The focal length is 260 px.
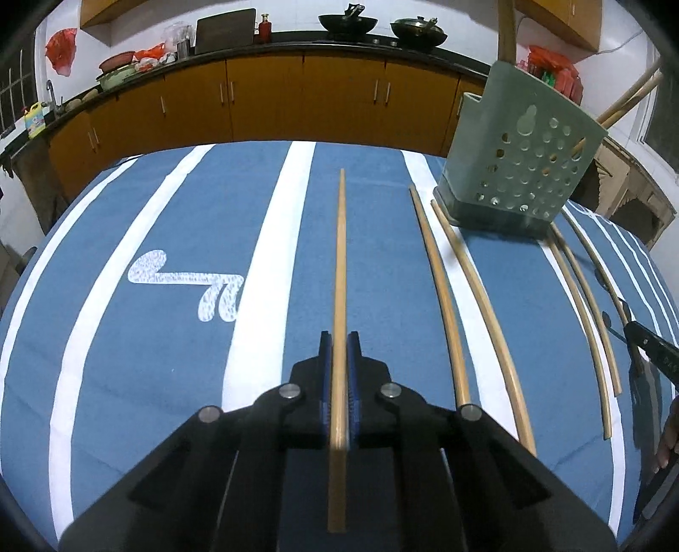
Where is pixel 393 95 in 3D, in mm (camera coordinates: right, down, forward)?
(265, -886, 1028)

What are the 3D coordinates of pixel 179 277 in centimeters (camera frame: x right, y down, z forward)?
(-10.5, 0.0, 14.9)

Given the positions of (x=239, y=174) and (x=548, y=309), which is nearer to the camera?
(x=548, y=309)

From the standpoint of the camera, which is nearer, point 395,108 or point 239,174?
point 239,174

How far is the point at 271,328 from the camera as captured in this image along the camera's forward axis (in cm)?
13.5

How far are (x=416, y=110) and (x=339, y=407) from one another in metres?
1.385

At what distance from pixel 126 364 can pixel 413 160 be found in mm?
332

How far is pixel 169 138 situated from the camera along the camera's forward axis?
1.127m

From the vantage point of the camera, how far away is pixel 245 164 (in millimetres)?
244

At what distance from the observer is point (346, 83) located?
3.241 feet

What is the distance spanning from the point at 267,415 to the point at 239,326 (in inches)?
2.96

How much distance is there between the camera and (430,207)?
0.220m

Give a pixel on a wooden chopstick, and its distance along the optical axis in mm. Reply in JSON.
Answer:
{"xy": [340, 254], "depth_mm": 169}

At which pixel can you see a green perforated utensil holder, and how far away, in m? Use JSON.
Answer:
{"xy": [517, 169], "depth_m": 0.158}

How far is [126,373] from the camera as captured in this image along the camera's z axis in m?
0.104

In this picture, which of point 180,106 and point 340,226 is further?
point 180,106

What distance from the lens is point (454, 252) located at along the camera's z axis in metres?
0.185

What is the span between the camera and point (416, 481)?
0.045 metres

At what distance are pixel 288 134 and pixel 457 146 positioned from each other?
1259 mm
